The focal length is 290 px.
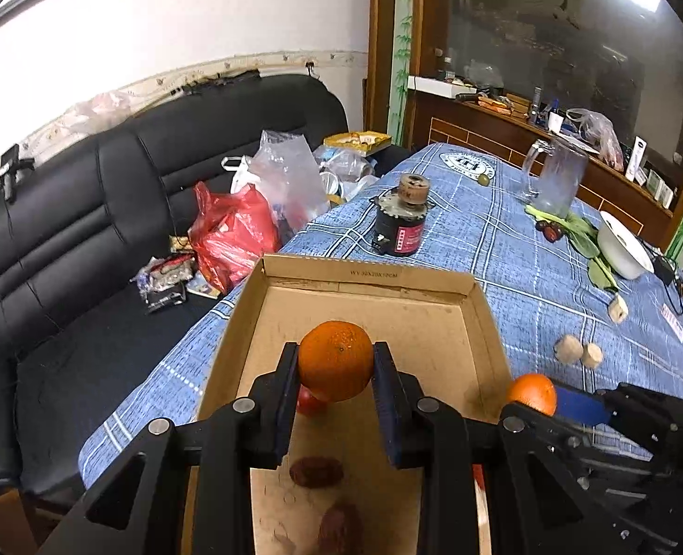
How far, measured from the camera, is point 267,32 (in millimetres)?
913

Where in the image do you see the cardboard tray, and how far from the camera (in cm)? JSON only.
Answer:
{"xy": [368, 278], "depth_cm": 25.7}

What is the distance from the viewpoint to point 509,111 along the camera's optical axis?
31.78 inches

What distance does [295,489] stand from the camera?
144 millimetres

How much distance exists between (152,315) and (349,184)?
75.8 centimetres

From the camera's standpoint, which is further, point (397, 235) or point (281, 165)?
point (281, 165)

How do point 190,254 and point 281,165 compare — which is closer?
point 281,165

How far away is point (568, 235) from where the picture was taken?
38.3 cm

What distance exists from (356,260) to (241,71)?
3.929ft

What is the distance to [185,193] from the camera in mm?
812

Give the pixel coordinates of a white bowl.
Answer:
(622, 245)

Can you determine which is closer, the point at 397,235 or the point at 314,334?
the point at 314,334

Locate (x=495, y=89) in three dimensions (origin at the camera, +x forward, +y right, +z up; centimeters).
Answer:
(92.2, 67.5, 81.2)

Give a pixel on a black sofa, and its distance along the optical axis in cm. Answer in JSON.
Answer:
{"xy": [92, 213], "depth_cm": 61.8}

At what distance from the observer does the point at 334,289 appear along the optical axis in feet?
0.873

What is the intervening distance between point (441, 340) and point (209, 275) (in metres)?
0.610

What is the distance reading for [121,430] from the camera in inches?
6.07

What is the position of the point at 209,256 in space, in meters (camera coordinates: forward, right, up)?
(0.636, -0.313, 0.049)

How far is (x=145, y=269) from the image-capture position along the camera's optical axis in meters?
0.715

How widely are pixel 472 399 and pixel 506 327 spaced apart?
9.7cm
